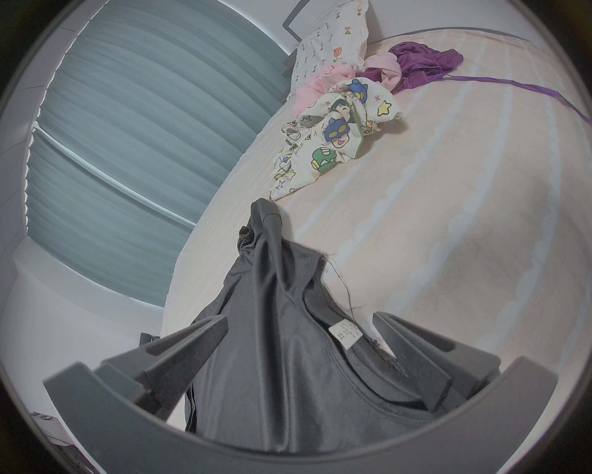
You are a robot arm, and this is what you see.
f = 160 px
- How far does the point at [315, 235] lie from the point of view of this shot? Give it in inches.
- Approximately 8.3 in.
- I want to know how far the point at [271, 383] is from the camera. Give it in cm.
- Maybe 14.4 cm.
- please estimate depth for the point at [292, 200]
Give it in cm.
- I'd say 28.6 cm.
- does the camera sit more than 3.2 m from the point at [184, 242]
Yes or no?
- No.
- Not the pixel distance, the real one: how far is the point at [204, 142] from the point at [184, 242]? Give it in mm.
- approx 1032 mm
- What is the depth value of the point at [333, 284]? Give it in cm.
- 16.3 cm or so.
